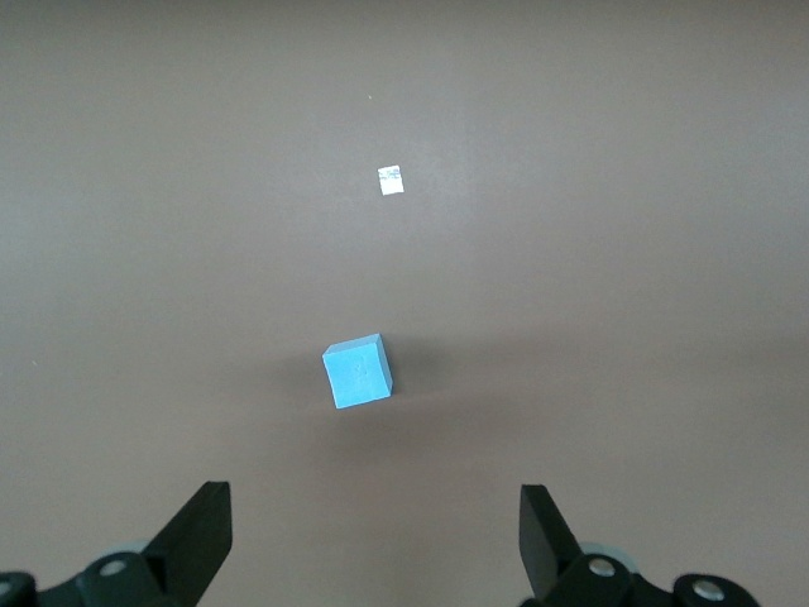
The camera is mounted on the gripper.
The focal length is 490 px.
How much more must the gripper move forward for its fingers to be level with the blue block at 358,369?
Roughly 36.3 centimeters ahead of the tips.
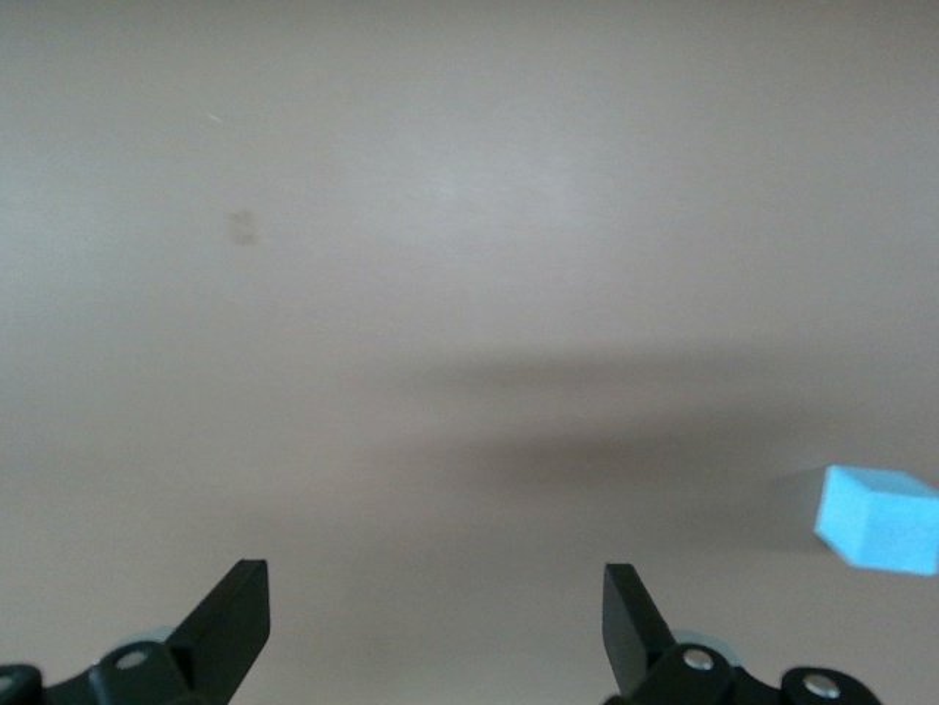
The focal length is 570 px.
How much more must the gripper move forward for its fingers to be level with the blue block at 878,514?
Roughly 27.8 centimeters ahead of the tips.
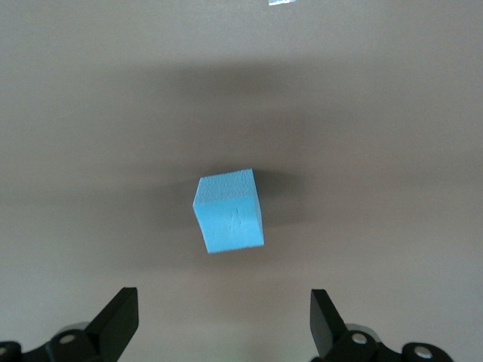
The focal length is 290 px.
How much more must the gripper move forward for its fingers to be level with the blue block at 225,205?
Roughly 11.4 centimeters ahead of the tips.
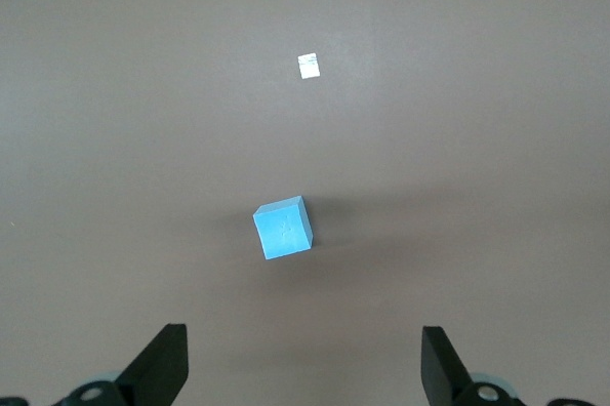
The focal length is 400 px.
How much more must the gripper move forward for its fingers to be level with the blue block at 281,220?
Roughly 34.9 centimeters ahead of the tips.
